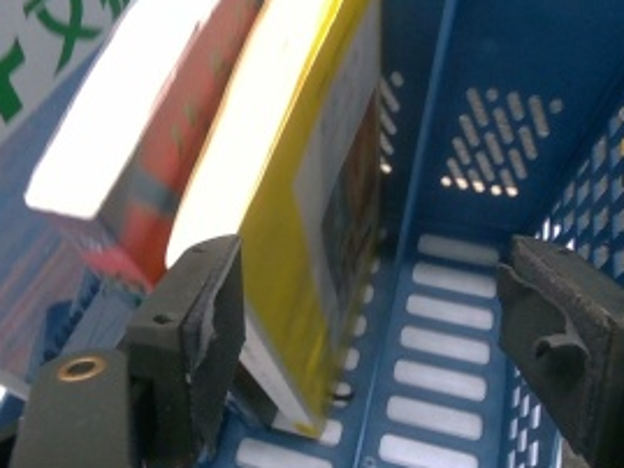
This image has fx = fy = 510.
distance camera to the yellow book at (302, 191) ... 17.4 cm
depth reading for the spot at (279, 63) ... 14.9 cm
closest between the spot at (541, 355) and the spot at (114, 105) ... the spot at (541, 355)
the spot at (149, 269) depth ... 10.7 cm
